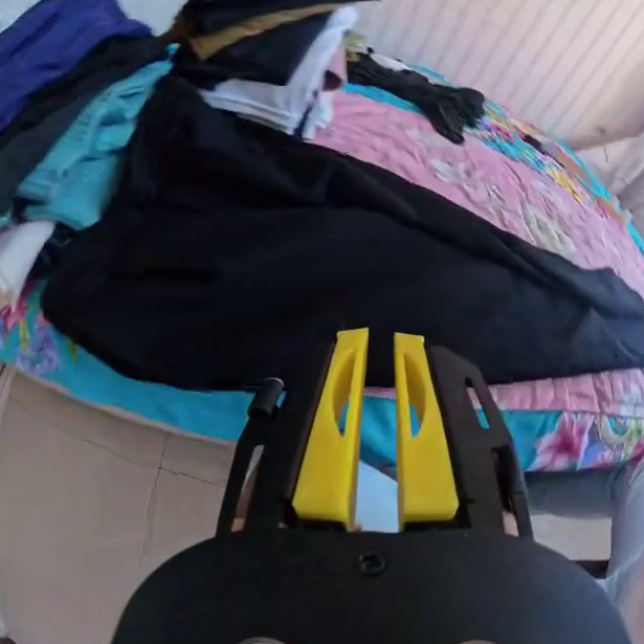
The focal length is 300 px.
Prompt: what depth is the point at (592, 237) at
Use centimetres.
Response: That's 65.8 centimetres.

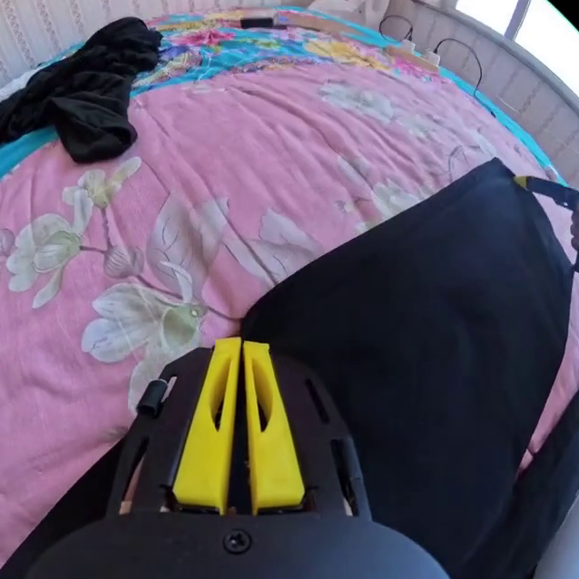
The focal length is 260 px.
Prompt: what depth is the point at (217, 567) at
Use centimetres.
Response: That's 2.9 centimetres.

